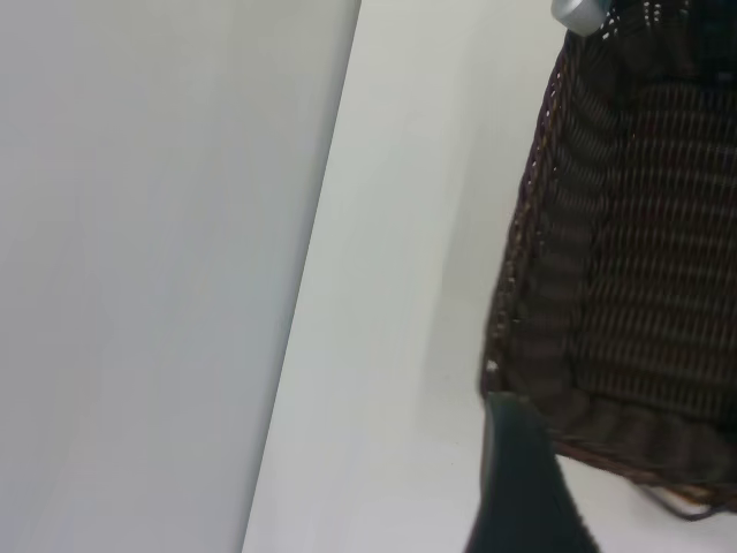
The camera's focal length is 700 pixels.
Seen from the camera, point (x=214, y=279) lies at a depth of 60.3 centimeters.
From the viewpoint, point (x=342, y=467) is farther than point (x=189, y=166) by approximately 9.2 centimeters.
Between point (x=427, y=123) and point (x=711, y=153), the one lying at greater depth is point (x=427, y=123).
